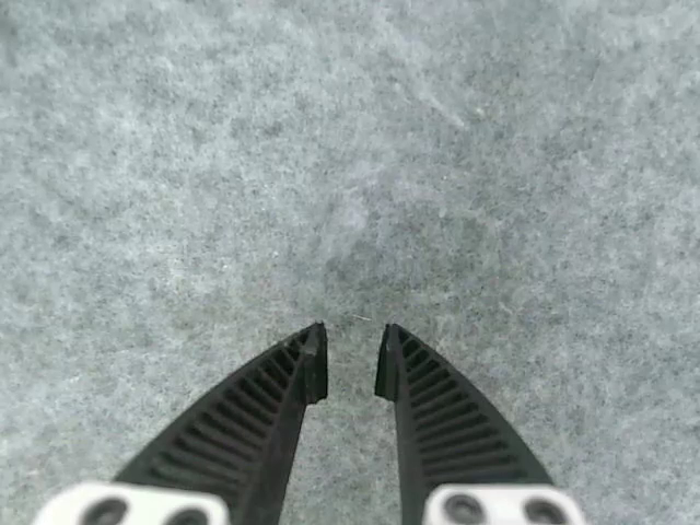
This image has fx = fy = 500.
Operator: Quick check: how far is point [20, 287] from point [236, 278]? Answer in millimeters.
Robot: 60 mm
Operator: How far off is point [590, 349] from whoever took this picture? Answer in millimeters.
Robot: 155 mm
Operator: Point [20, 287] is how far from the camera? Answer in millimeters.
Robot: 141 mm
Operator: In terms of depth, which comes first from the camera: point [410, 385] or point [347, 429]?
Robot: point [410, 385]
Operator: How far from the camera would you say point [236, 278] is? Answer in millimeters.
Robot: 146 mm
